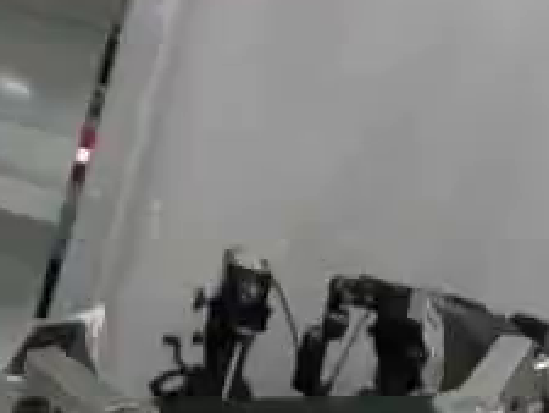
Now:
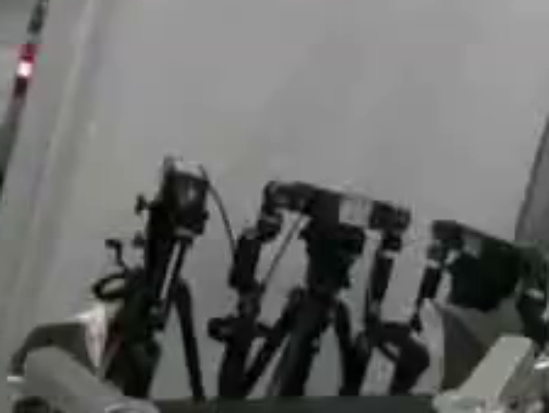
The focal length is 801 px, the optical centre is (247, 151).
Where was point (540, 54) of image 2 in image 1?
out of view
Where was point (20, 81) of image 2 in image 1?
[79, 168]
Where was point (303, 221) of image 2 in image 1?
[370, 317]
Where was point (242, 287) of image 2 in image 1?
[307, 387]
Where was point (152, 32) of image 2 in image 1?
[213, 122]
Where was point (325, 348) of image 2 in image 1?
out of view
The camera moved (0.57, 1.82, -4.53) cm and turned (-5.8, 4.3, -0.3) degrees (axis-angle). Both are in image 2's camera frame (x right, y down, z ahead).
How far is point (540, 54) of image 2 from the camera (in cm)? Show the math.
Match in image 1: out of view, so can't triangulate
Depth by eye ≈ 178.4 cm
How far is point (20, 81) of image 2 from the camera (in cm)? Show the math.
Match in image 1: (79, 168)
Lens distortion: small
Without the rotation = (79, 168) rotated by (5.8, -4.3, 0.3) degrees = (15, 85)
Shift in x = 15 - 20 = -5 px, too small to triangulate
Depth by eye ≈ 95.6 cm
